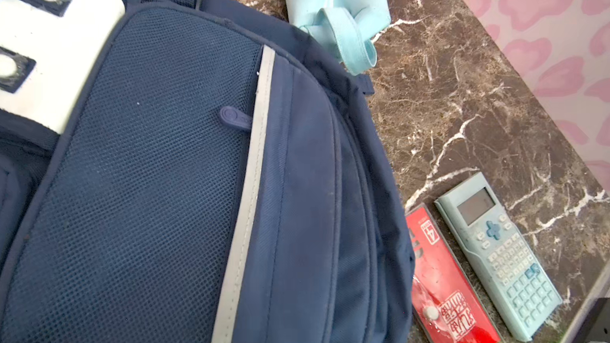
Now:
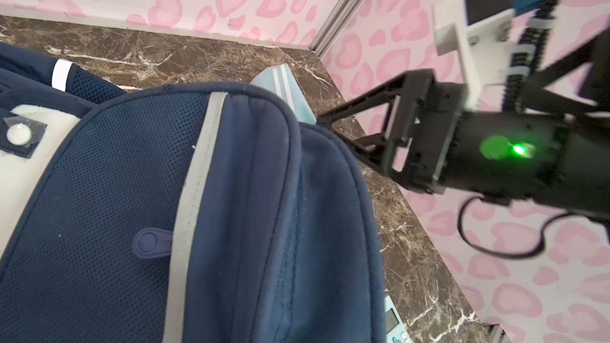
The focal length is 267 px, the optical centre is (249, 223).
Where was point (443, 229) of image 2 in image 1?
[559, 87]
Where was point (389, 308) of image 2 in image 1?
[481, 187]
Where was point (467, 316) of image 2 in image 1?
[593, 196]
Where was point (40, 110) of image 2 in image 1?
out of view
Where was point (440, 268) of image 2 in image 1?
[554, 139]
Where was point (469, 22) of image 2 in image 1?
out of view
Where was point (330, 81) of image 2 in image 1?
out of view
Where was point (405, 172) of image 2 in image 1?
moved
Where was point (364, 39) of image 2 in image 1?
out of view
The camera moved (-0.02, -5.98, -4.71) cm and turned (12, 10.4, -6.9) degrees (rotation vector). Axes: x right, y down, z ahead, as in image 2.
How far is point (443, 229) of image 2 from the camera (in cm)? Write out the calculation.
Match in image 1: (559, 87)
Lens distortion: small, but non-square pixels can throw off triangulation
Estimated depth ~ 60.2 cm
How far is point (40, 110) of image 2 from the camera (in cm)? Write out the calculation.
Match in image 1: out of view, so can't triangulate
Estimated depth ~ 18.3 cm
